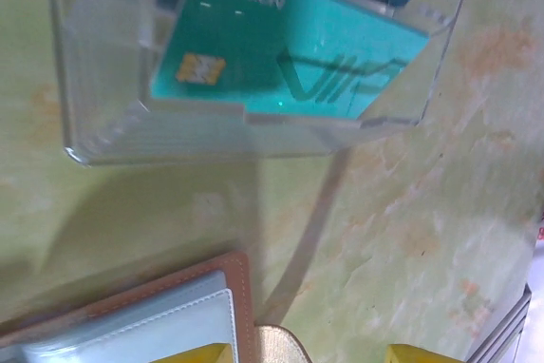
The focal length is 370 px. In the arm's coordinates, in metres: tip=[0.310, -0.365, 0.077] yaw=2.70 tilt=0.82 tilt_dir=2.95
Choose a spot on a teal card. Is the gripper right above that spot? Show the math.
Teal card: pixel (286, 61)
Spot straight below the gripper: (190, 266)
Error right in the picture ≈ 0.017 m
Error up in the picture ≈ 0.068 m
Picture right, in the arm's axes = (cos(yaw), sin(yaw)) = (cos(2.70), sin(2.70)) = (-0.904, 0.427)
Picture up, in the arm's axes = (-sin(yaw), cos(yaw)) = (-0.427, -0.904)
Move = error right · picture right + error up · picture up = 0.017 · (-0.904, 0.427) + 0.068 · (-0.427, -0.904) = (-0.044, -0.054) m
Target = tip + move = (0.310, -0.365) + (-0.044, -0.054) = (0.266, -0.419) m
Distance to move = √((-0.044)² + (-0.054)²) = 0.070 m
Lined up (within 0.02 m)? 0.070 ≥ 0.02, so no
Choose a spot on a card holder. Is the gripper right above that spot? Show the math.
Card holder: pixel (134, 327)
Spot straight below the gripper: (190, 266)
Error right in the picture ≈ -0.025 m
Error up in the picture ≈ -0.010 m
Picture right, in the arm's axes = (cos(yaw), sin(yaw)) = (cos(2.70), sin(2.70)) = (-0.904, 0.427)
Picture up, in the arm's axes = (-sin(yaw), cos(yaw)) = (-0.427, -0.904)
Move = error right · picture right + error up · picture up = -0.025 · (-0.904, 0.427) + (-0.010) · (-0.427, -0.904) = (0.027, -0.002) m
Target = tip + move = (0.310, -0.365) + (0.027, -0.002) = (0.337, -0.367) m
Distance to move = √(0.027² + (-0.002)²) = 0.027 m
Lined up (within 0.02 m)? 0.027 ≥ 0.02, so no
